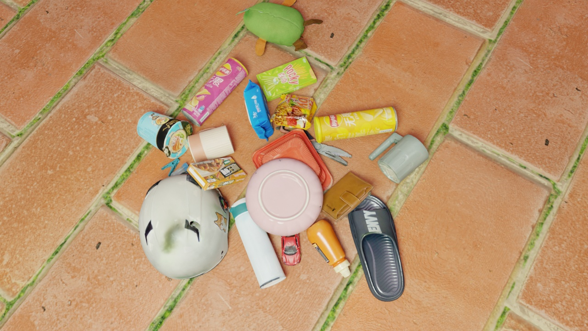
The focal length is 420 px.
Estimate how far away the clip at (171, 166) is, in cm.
115.6
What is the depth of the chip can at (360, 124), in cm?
112.4
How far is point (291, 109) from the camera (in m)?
1.130
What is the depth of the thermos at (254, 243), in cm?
104.4
